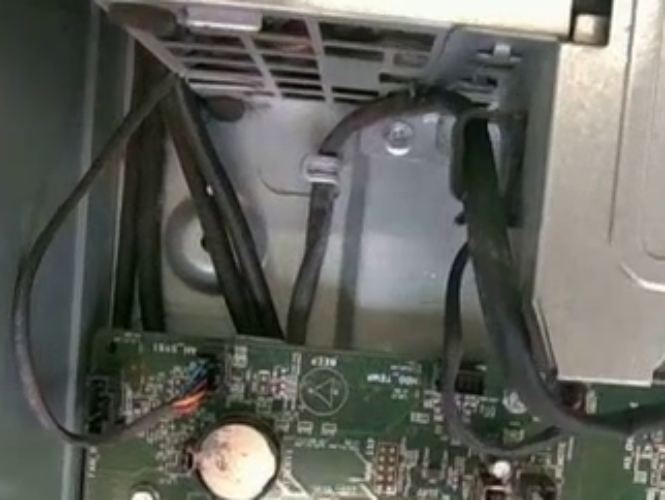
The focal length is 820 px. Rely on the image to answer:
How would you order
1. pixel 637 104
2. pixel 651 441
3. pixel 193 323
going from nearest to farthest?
pixel 637 104 → pixel 651 441 → pixel 193 323

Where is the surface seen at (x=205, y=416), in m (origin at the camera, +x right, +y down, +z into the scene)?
(-0.033, 0.044, 0.214)

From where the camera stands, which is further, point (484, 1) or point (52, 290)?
point (52, 290)

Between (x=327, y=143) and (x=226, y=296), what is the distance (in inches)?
1.94

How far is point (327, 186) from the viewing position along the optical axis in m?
0.225

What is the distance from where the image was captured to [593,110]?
12.7cm

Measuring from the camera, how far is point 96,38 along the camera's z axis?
207 millimetres

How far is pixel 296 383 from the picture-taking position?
0.213 m

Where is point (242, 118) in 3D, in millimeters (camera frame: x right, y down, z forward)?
(-24, -36, 230)

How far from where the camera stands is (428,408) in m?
0.212

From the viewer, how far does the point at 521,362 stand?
14.1 cm

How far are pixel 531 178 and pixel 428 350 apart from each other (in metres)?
0.095

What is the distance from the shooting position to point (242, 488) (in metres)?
0.207

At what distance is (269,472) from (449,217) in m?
0.083

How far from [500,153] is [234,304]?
0.095 metres

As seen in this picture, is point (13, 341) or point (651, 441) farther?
point (651, 441)

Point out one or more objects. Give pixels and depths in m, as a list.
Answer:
- green board (350,486): 0.212 m

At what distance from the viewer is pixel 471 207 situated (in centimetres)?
14.2
